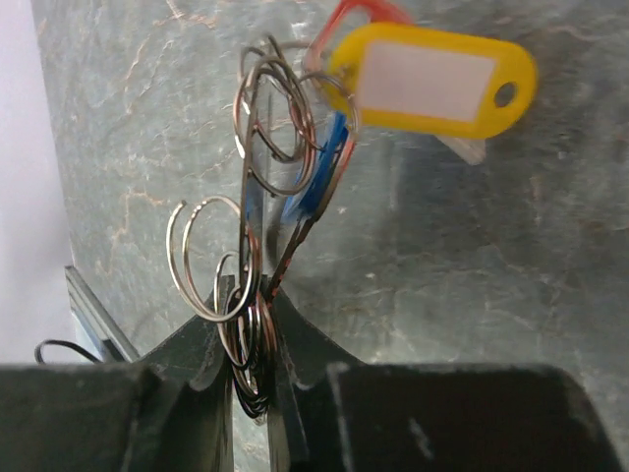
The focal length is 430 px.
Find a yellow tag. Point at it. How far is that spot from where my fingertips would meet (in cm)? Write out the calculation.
Where the fingertips would meet: pixel (248, 287), depth ≈ 14.9 cm
Yellow tag: pixel (426, 76), depth ≈ 9.3 cm
Forward = object depth - fingertip depth = 9.3 - 14.9 = -5.6 cm
Right of the fingertips ≈ 4.0 cm
Down from the fingertips ≈ -5.3 cm
Total distance = √(forward² + right² + down²) = √((-5.6)² + 4.0² + (-5.3)²) = 8.7 cm
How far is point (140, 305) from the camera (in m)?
0.391
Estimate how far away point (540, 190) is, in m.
0.100
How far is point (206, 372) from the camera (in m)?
0.071
